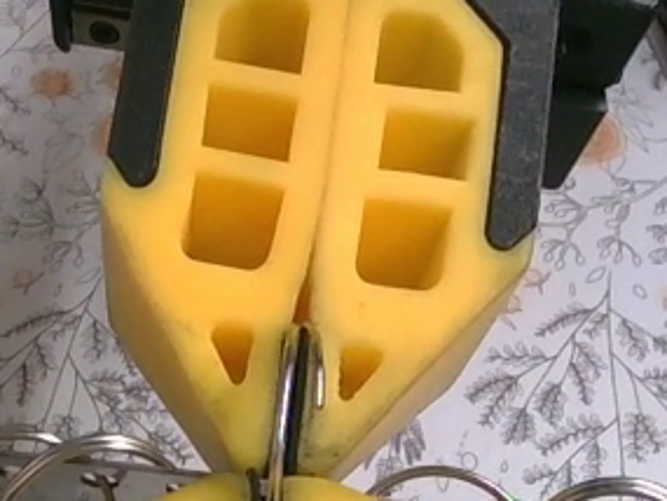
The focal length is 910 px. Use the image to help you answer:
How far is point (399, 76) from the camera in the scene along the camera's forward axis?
4.66 inches

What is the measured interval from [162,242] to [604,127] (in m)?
0.362

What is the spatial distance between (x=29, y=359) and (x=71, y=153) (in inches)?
4.19

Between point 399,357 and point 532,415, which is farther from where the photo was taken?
point 532,415

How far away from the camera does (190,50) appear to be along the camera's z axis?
0.347ft

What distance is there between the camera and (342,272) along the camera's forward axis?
4.04 inches

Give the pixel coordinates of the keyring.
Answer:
[296, 394]

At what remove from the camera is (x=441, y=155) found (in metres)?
0.113

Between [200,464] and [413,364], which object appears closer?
[413,364]

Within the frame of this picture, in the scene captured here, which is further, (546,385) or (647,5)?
(546,385)

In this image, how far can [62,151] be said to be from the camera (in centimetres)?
39.9

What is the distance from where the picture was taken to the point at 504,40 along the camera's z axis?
112 mm

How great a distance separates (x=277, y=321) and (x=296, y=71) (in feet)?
0.110

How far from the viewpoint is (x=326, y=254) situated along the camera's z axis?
0.338 ft

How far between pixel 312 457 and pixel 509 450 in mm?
239

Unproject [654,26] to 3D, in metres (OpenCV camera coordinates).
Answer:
(0.164, -0.116, 0.479)

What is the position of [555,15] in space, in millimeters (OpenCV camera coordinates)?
(27, -29, 113)

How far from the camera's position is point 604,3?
145 millimetres
